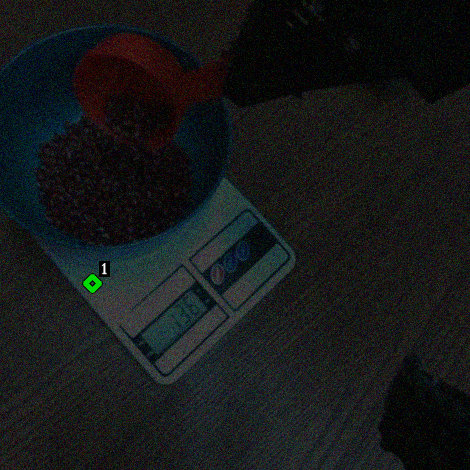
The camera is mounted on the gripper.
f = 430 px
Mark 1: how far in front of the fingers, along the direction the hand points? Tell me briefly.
Close to 20.3 centimetres.
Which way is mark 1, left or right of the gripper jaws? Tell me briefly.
Looks like left.
